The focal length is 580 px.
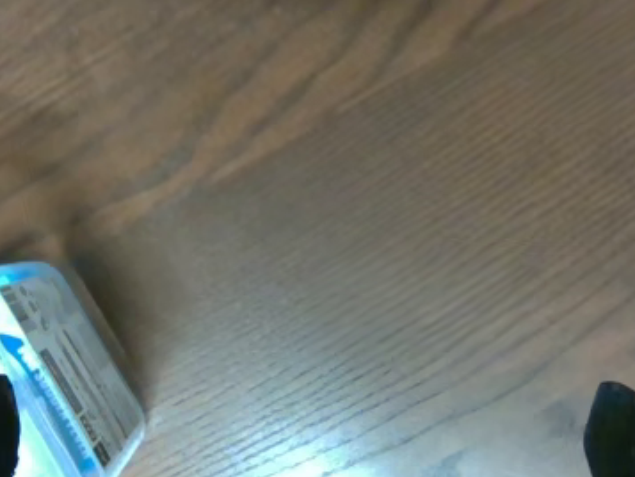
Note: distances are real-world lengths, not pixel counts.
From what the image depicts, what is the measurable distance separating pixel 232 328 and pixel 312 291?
0.151 ft

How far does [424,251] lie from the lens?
29.4cm

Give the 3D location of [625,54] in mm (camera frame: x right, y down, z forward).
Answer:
(151, -91, 283)

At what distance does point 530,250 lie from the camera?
0.291 metres

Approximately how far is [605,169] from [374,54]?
12.8cm

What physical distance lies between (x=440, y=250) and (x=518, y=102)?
83 millimetres

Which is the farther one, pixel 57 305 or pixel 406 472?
pixel 406 472

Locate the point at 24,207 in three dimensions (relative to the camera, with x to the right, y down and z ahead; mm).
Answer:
(-156, -17, 300)

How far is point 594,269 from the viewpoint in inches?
11.45

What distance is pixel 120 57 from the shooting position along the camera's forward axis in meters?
0.293

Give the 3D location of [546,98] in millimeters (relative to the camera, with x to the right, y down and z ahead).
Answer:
(114, -69, 286)

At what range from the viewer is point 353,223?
294mm

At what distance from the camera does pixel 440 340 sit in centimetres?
29.6

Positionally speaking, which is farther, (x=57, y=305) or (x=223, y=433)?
(x=223, y=433)

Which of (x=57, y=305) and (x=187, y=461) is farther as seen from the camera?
(x=187, y=461)

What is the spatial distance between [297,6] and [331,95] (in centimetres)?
4.8

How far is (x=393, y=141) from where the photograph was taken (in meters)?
0.290

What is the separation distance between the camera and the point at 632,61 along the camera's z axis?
0.283 metres

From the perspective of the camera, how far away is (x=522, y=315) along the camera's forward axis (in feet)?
0.964

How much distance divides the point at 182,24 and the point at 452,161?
0.155 meters

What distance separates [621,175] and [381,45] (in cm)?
13.5
